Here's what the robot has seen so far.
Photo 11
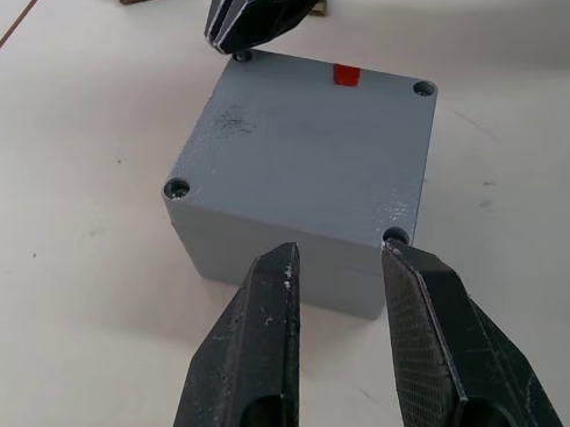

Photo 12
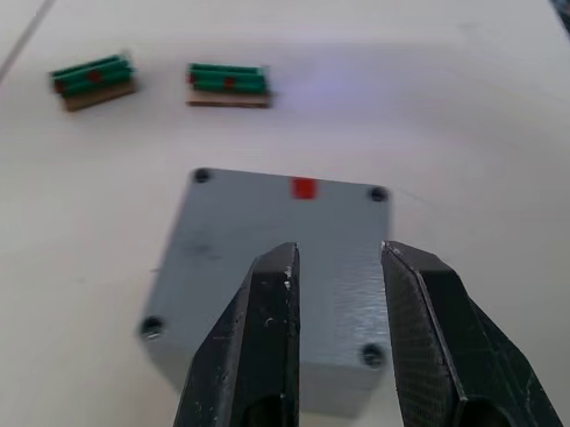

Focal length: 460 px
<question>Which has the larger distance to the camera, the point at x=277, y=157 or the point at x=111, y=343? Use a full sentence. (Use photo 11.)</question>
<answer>In terms of distance to the camera, between the point at x=277, y=157 and the point at x=111, y=343 the larger belongs to the point at x=111, y=343.</answer>
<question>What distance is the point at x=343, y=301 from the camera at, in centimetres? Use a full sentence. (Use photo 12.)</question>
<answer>The estimated depth of the point at x=343, y=301 from the camera is 14.2 cm.</answer>
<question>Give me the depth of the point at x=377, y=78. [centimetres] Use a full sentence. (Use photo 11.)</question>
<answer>From where the picture was taken, the point at x=377, y=78 is about 16.0 cm away.</answer>
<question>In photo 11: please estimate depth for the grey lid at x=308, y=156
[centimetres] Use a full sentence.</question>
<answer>By my estimate, the grey lid at x=308, y=156 is 14.2 cm from the camera.</answer>
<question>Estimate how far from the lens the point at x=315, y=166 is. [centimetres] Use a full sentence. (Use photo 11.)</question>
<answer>The distance from the camera to the point at x=315, y=166 comes out to 14.0 cm.</answer>
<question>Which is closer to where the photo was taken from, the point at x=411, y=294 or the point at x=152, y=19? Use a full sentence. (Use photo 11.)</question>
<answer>Of the point at x=411, y=294 and the point at x=152, y=19, the shallower in depth is the point at x=411, y=294.</answer>
